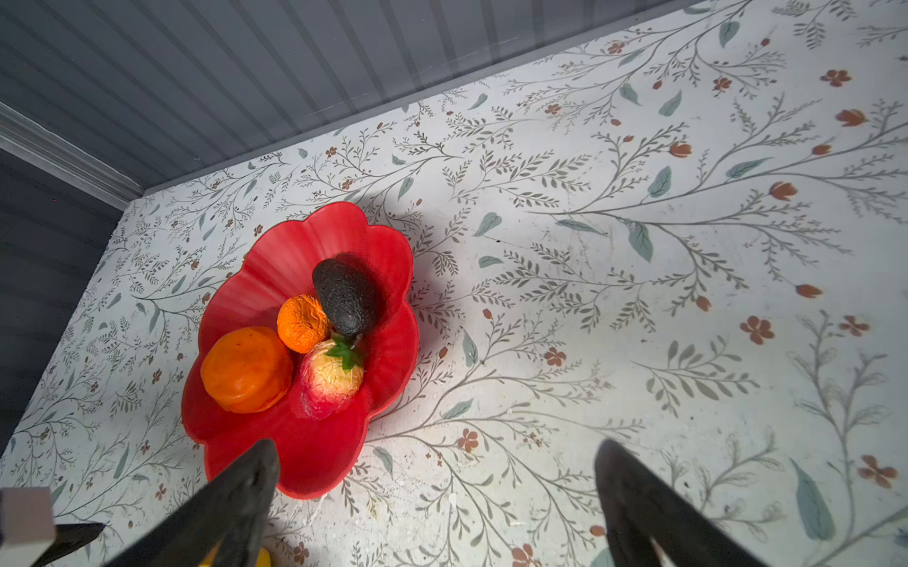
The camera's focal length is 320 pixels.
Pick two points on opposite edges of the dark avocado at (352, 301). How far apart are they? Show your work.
Actual span ≈ 8.4 cm
Edge pixels: (330, 258), (370, 333)
Apparent span = √((370 - 330)² + (333 - 258)²) = 85 px
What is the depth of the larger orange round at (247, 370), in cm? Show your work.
Actual span ≈ 7.4 cm
Edge pixels: (222, 336), (273, 405)
Apparent span = √((273 - 222)² + (405 - 336)²) = 86 px
Distance = focal length · actual span / apparent span = 320 · 7.4 / 86 = 27.5 cm
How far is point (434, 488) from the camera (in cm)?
24.2
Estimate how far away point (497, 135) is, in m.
0.356
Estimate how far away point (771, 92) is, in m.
0.265
